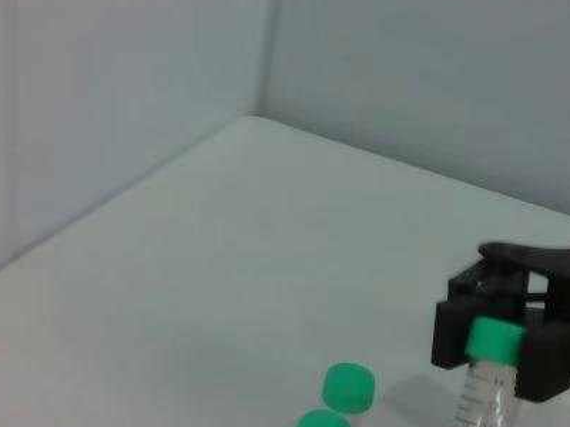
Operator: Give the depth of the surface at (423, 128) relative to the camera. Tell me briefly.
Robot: The surface at (423, 128) is at a depth of 84.3 cm.
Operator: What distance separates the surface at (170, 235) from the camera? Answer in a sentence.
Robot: From the lens, the surface at (170, 235) is about 64.5 cm away.
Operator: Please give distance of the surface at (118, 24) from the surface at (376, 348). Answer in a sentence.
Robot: As the crow flies, the surface at (118, 24) to the surface at (376, 348) is 27.8 cm.
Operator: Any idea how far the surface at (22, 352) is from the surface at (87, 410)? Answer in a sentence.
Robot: A straight line from the surface at (22, 352) to the surface at (87, 410) would be 6.0 cm long.
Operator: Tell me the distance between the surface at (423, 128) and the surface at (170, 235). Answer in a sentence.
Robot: Measured point to point, the surface at (423, 128) and the surface at (170, 235) are 31.1 cm apart.
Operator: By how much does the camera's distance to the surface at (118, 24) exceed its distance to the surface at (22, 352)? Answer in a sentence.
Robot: The surface at (118, 24) is farther from the camera than the surface at (22, 352) by 9.9 cm.
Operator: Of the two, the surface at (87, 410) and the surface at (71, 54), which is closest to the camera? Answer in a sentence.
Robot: Between the surface at (71, 54) and the surface at (87, 410), the nearer to the camera turns out to be the surface at (87, 410).
